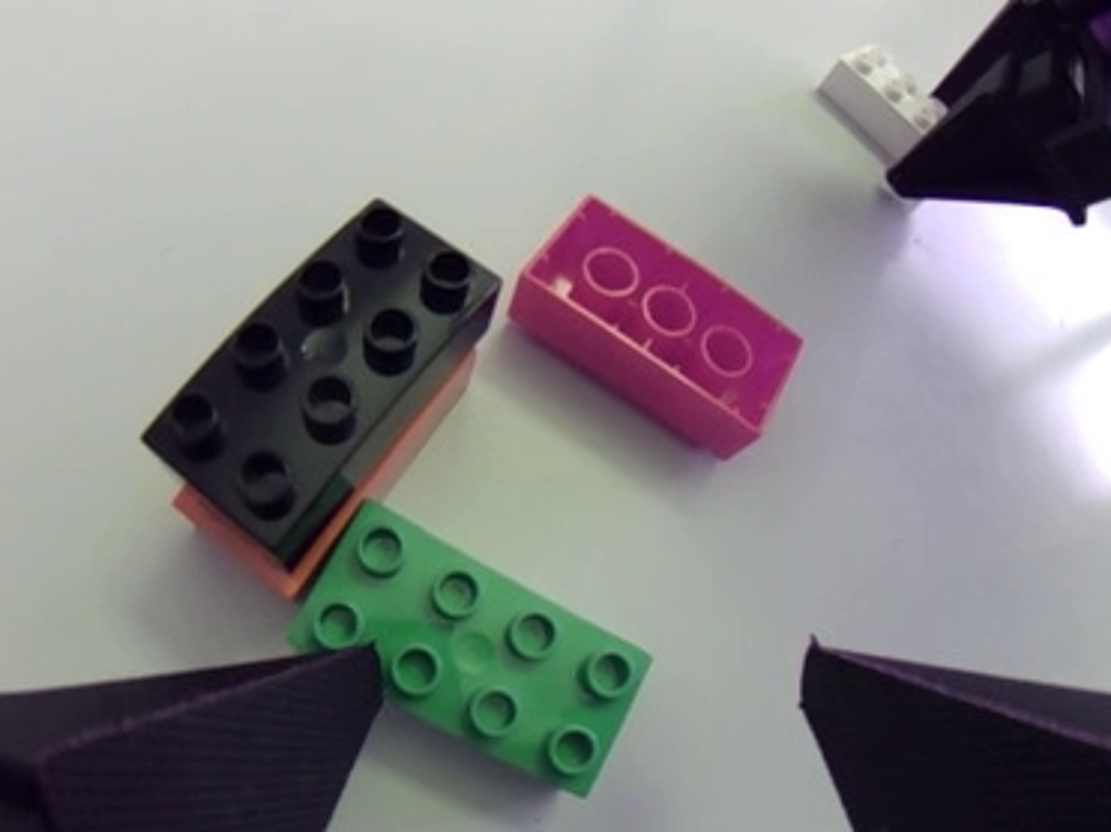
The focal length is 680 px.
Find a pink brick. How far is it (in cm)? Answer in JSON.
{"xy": [633, 312], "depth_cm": 15.0}
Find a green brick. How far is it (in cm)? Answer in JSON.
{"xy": [507, 671], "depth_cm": 12.1}
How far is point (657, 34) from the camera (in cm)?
21.0
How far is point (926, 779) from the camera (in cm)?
7.2
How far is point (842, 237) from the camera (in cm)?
20.3
